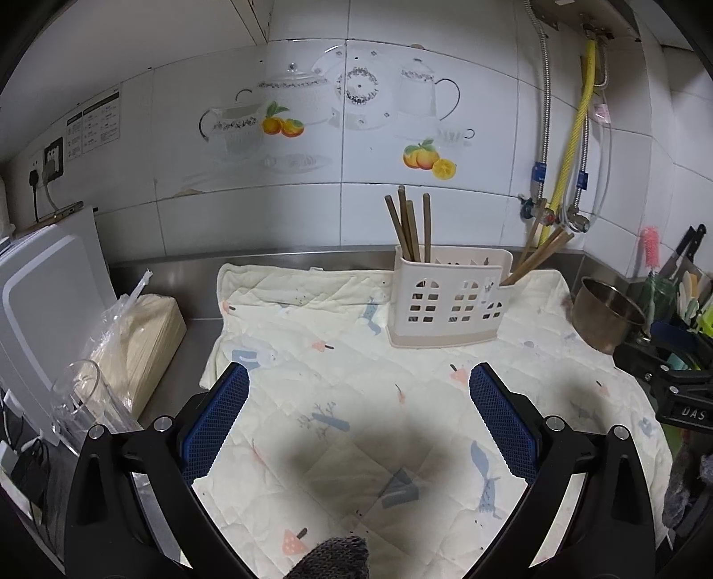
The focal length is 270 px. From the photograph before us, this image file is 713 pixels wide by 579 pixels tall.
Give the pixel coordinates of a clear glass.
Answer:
(83, 401)

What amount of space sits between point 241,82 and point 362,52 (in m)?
0.194

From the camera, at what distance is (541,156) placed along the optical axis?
401 mm

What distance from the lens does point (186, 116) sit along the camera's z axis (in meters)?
0.310

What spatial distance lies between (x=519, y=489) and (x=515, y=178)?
523 millimetres

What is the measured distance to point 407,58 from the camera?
324mm

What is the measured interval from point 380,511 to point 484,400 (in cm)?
19.5

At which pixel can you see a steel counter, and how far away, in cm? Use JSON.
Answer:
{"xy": [178, 272], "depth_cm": 40.9}

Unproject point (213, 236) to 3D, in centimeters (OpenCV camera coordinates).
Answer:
(-25.1, -8.9, 42.0)

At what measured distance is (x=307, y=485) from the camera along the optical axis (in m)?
0.216

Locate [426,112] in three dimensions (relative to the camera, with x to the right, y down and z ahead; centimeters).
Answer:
(11.0, -28.8, 37.5)

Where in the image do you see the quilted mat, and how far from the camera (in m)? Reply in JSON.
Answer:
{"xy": [339, 446], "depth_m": 0.261}

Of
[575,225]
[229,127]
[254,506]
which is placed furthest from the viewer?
[575,225]

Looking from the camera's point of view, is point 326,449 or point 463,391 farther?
point 463,391

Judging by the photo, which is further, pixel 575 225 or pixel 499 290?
pixel 575 225

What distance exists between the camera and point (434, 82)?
0.349m

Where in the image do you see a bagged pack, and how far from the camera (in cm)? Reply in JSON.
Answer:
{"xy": [138, 334], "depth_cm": 30.7}

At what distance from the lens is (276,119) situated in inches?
13.72

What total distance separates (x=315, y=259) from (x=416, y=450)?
1.047 ft

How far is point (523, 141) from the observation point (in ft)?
1.357

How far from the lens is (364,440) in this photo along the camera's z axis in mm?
269
